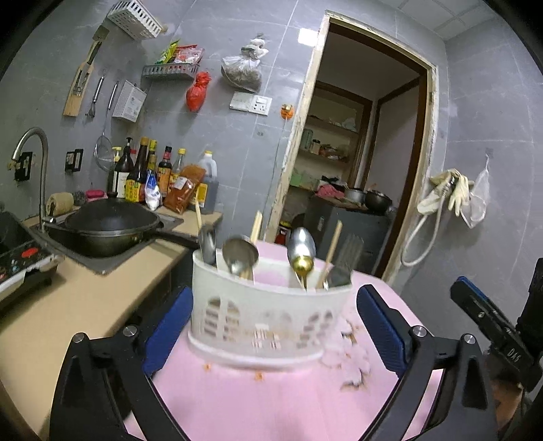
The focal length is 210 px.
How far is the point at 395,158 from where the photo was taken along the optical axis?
1.406 m

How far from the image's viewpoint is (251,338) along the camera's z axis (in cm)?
20.4

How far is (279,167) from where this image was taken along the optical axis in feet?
2.872

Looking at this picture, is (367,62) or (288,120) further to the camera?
(367,62)

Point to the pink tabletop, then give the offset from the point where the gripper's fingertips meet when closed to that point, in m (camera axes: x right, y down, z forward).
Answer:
(288,400), offset (0.018, 0.162, 0.048)

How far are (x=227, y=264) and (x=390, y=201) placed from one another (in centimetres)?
145.8

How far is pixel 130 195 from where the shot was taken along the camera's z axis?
656 millimetres

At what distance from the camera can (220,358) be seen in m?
0.209

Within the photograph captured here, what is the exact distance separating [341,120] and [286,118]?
157.9 cm

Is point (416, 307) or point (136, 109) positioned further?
point (416, 307)

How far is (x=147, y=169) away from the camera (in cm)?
67.3

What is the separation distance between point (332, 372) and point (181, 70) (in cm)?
107.1

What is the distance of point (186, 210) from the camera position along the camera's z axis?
0.793 m

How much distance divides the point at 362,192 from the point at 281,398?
5.320 feet

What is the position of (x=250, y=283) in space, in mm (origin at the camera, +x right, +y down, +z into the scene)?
(-21, 51, 190)

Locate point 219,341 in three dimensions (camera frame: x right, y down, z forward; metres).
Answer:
(-0.061, 0.128, 0.207)

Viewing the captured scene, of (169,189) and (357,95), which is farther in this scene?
(357,95)

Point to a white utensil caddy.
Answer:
(264, 322)

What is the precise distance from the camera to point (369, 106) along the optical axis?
1855 millimetres
